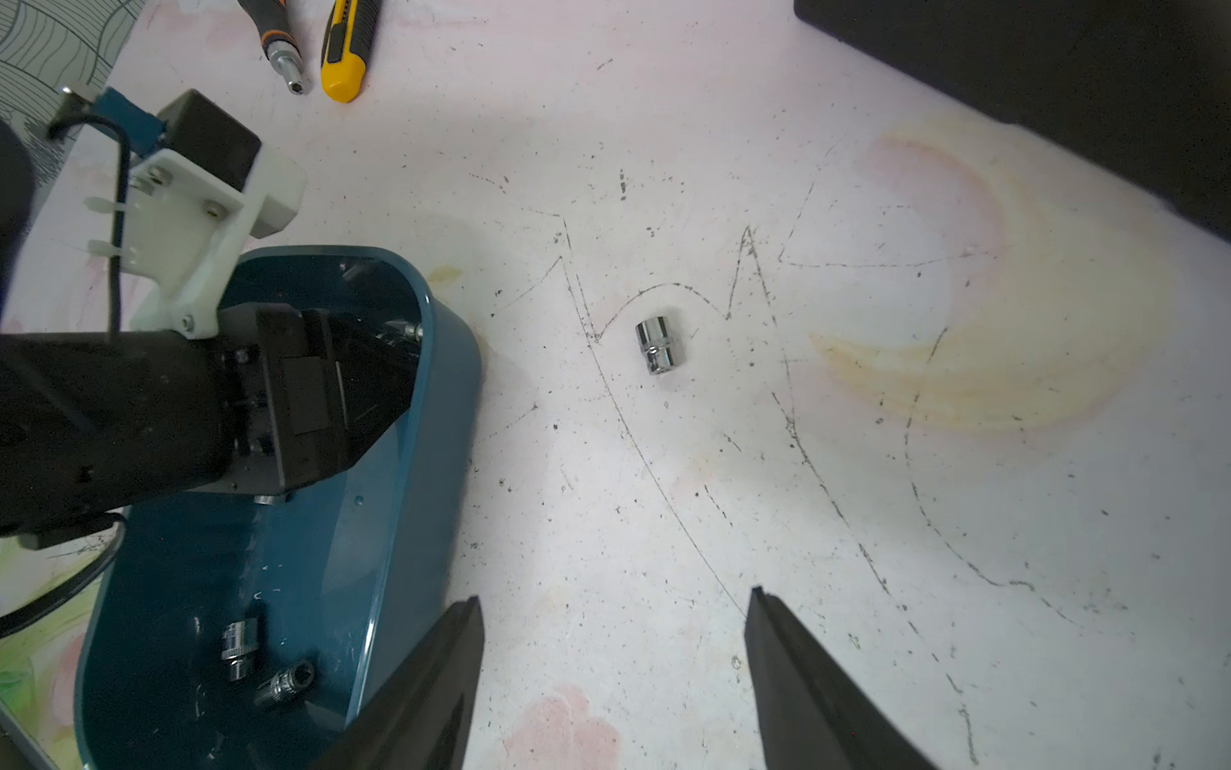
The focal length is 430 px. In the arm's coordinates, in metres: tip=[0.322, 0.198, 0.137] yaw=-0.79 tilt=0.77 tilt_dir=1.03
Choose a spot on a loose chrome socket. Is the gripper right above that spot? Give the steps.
Loose chrome socket: pixel (658, 346)
Going straight down, the gripper lands at: (671, 559)
Offset right in the image: about 0.000 m
Offset up in the image: about 0.096 m
Image right, in the arm's axes = (cos(yaw), sin(yaw)) = (cos(-0.79), sin(-0.79)) = (0.704, -0.710)
Image up, in the arm's axes = (-sin(yaw), cos(yaw)) = (0.710, 0.704)
Move = offset right * image right + offset up * image up = 0.000 * (0.704, -0.710) + 0.096 * (0.710, 0.704) = (0.068, 0.068) m
Goal = tip + move = (0.322, 0.198) + (0.068, 0.068) = (0.390, 0.266) m
Length of the move = sqrt(0.068^2 + 0.068^2) = 0.096 m
Lined up (within 0.02 m)? 0.096 >= 0.02, so no
